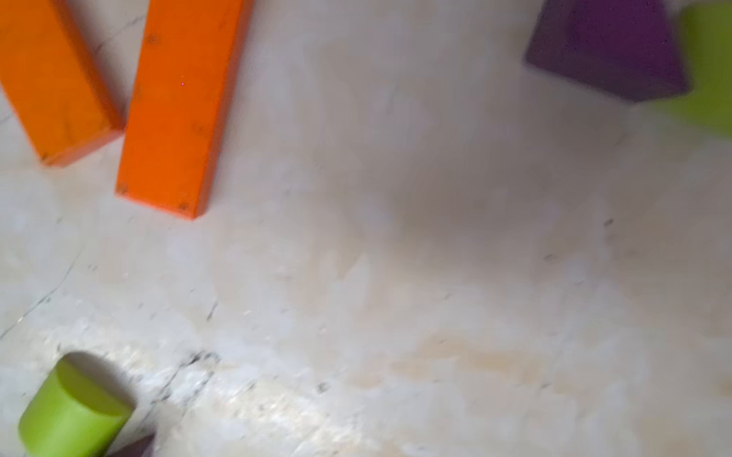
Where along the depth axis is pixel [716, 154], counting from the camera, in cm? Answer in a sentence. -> From where the picture was taken, pixel [716, 154] is about 19.7 cm away.
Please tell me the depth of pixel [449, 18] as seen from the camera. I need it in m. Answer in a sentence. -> Pixel [449, 18] is at a depth of 0.183 m.
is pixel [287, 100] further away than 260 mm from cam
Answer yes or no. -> no
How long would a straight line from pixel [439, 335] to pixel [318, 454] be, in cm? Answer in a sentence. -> From pixel [439, 335] to pixel [318, 454] it is 6.8 cm.
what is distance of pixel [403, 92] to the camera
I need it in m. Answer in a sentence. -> Pixel [403, 92] has a depth from the camera of 0.183 m.
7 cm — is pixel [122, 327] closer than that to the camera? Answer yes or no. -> no
